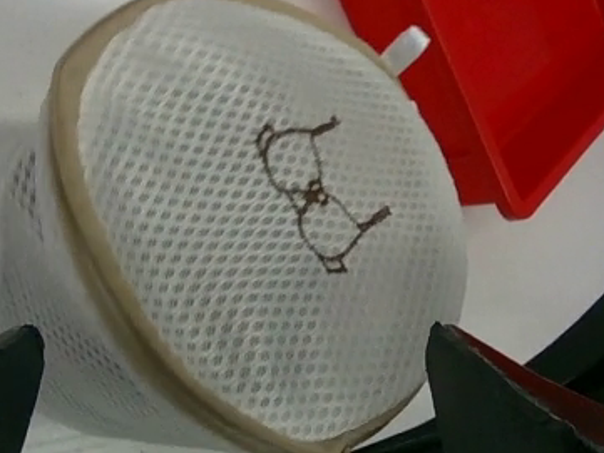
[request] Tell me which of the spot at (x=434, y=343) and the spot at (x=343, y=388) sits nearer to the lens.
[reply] the spot at (x=434, y=343)
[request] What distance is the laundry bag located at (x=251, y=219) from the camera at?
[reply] 201mm
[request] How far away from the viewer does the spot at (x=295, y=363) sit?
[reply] 201mm
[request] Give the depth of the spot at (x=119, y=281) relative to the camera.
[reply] 174mm
